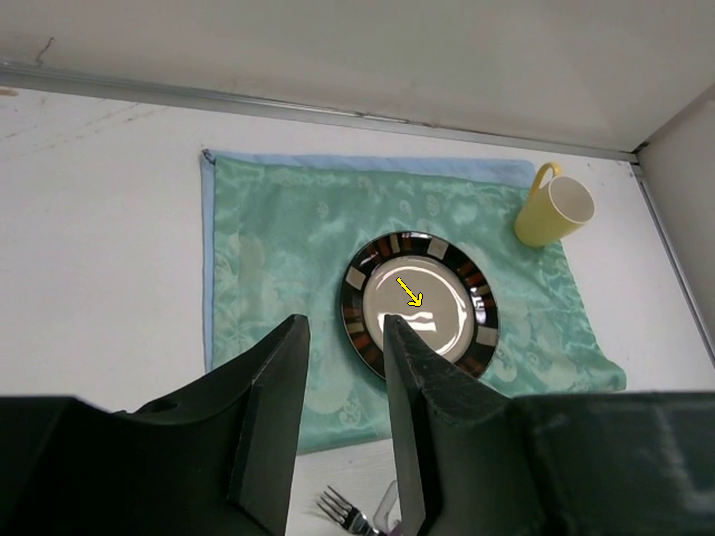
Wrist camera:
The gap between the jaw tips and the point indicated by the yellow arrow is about 44.3 cm.
